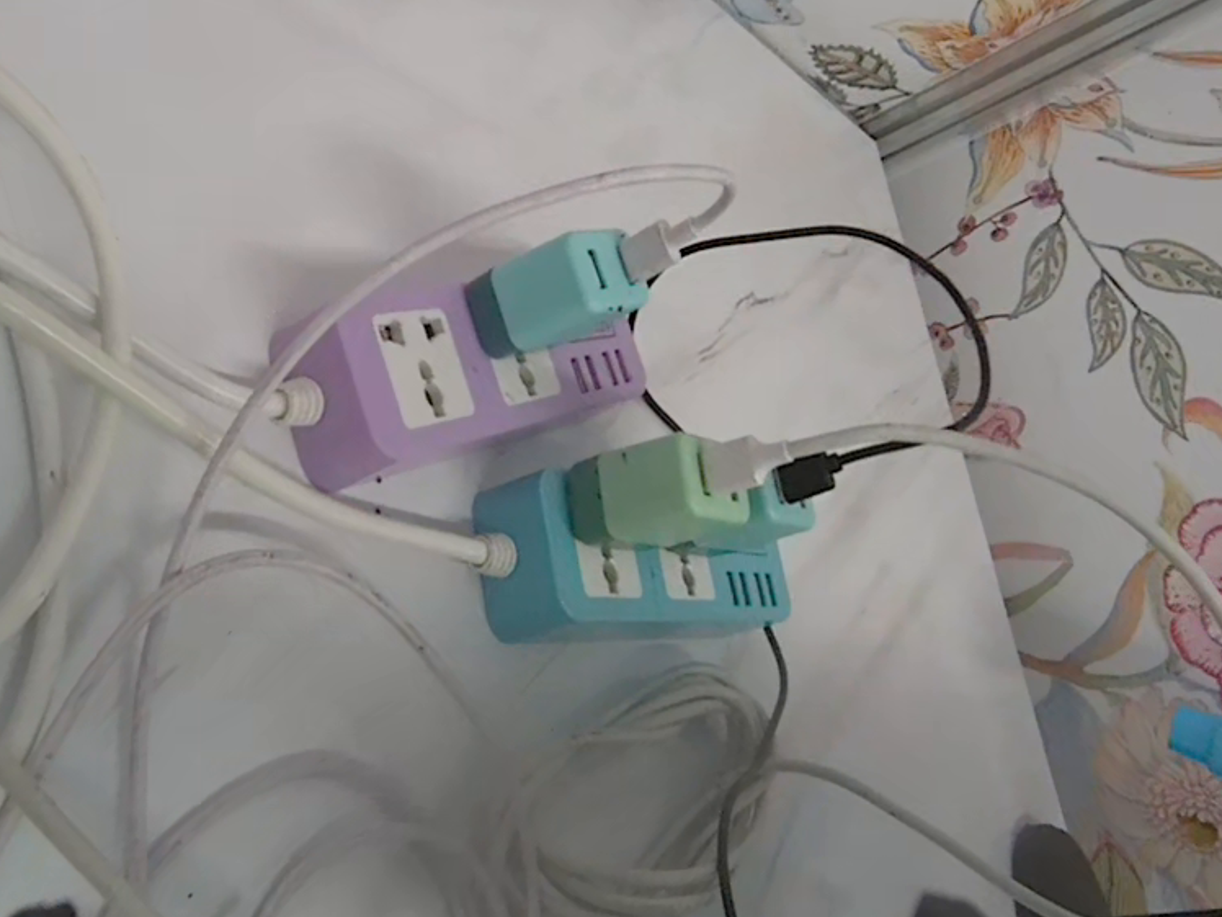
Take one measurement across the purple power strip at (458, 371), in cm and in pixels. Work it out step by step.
Physical size: about 5.1 cm
Edges: (430, 280), (481, 445)
Apparent size = sqrt((481 - 430)^2 + (445 - 280)^2) = 173 px
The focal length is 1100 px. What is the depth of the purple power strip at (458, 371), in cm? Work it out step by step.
Depth = focal length * physical size / apparent size = 1100 * 5.1 / 173 = 32.4 cm
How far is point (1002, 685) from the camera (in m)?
0.704
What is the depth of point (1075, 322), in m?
0.836
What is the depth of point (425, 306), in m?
0.345
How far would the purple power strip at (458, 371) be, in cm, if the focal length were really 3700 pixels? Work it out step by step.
Depth = focal length * physical size / apparent size = 3700 * 5.1 / 173 = 109.1 cm
